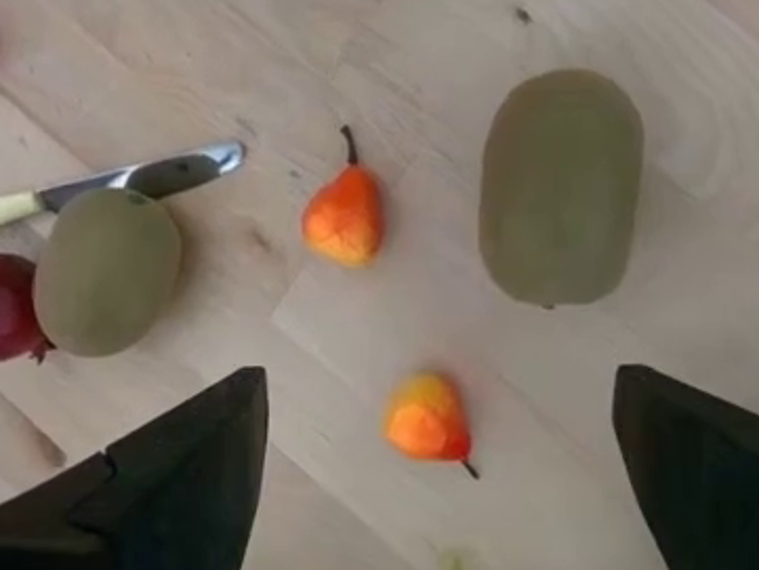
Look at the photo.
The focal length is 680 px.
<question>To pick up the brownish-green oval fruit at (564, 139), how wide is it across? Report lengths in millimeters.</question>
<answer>Close to 43 mm.</answer>
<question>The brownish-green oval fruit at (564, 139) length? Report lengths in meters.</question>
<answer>Probably 0.069 m.</answer>
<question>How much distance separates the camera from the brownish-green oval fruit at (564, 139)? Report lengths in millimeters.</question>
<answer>Depth: 187 mm.</answer>
